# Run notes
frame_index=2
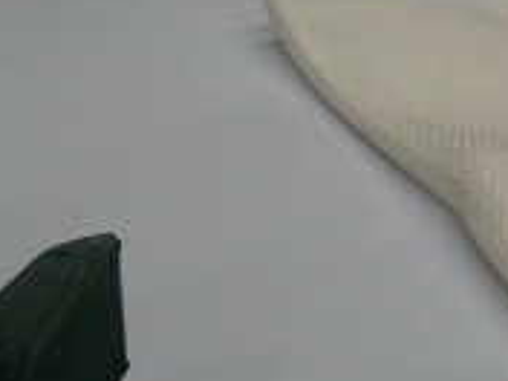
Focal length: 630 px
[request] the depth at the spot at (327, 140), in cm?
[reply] I'd say 27 cm.
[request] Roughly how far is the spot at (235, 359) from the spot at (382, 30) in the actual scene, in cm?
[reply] About 21 cm.
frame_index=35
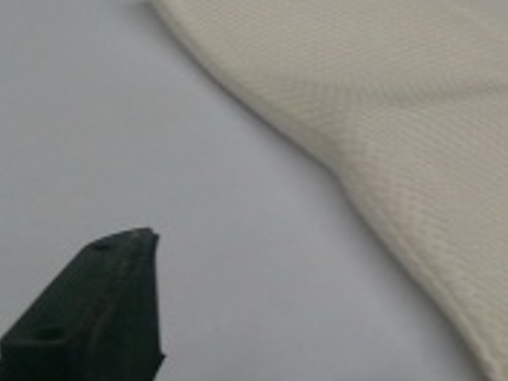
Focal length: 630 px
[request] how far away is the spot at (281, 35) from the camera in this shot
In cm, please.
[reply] Depth: 29 cm.
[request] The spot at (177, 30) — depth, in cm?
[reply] It's about 29 cm away.
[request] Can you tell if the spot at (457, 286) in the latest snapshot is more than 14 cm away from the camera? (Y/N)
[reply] Y.
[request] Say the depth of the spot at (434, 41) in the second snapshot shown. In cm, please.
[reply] It's about 30 cm away.
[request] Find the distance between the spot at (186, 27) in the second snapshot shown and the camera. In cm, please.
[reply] About 29 cm from the camera.
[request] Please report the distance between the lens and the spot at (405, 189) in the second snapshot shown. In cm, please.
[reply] It's about 22 cm away.
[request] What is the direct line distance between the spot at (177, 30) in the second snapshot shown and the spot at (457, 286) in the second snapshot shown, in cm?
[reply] About 17 cm.
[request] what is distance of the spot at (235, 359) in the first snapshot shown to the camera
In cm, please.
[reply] I'd say 19 cm.
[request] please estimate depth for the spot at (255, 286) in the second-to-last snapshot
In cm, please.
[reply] The camera is 21 cm from the spot at (255, 286) in the second-to-last snapshot.
